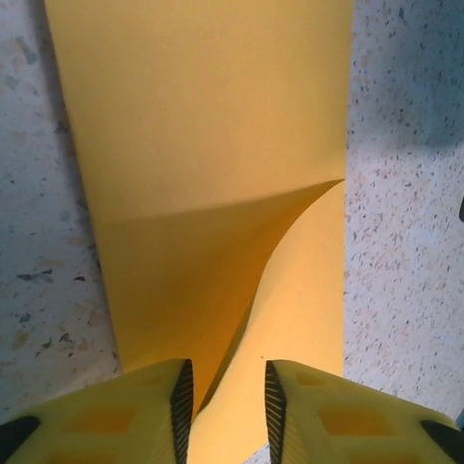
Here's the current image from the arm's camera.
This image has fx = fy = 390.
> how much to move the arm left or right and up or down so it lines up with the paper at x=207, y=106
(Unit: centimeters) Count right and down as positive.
(-0.6, -5.8)
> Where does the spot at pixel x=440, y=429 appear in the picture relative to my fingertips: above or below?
below
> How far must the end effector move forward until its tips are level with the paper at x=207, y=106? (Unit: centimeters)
3.4
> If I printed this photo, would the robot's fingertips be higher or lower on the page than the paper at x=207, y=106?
lower
